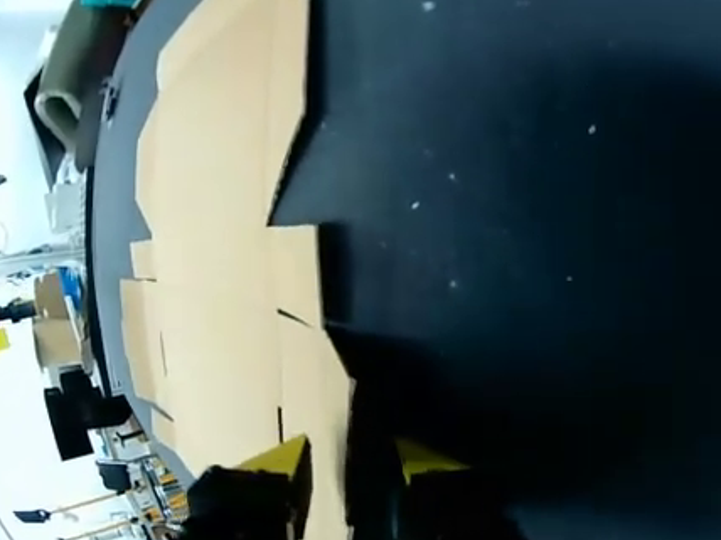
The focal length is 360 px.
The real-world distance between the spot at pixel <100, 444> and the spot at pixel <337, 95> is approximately 344.0 centimetres.
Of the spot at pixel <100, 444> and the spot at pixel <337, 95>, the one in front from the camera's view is the spot at pixel <337, 95>.
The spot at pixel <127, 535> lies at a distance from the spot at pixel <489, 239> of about 384.1 centimetres.
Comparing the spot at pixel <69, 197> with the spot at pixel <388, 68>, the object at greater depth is the spot at pixel <69, 197>.
